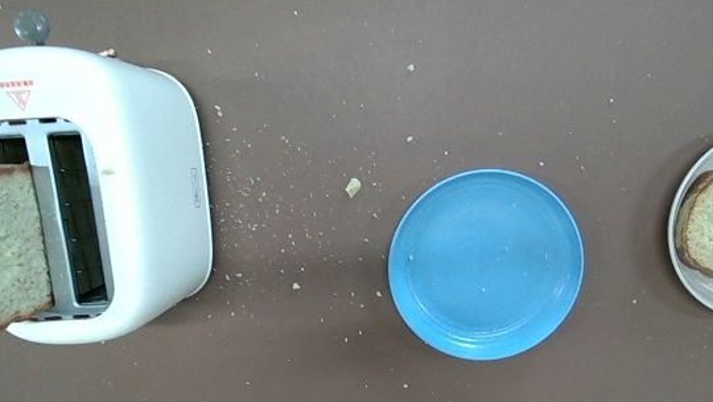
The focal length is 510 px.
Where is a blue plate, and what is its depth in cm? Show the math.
Pixel: (486, 261)
Opposite edges: (388, 264), (582, 264)
Size in pixels = 582 - 388 = 194 px
Physical size: about 19.7 cm
Distance from the camera = focal length * physical size / size in pixels = 510 * 19.7 / 194 = 51.8 cm
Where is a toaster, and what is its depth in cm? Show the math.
Pixel: (104, 127)
Opposite edges: (67, 48), (100, 341)
Size in pixels = sqrt((100 - 67)^2 + (341 - 48)^2) = 295 px
Physical size: about 21.4 cm
Distance from the camera = focal length * physical size / size in pixels = 510 * 21.4 / 295 = 37.0 cm
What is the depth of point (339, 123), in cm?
51.5
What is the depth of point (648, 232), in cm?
53.2
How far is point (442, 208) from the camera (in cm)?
51.9
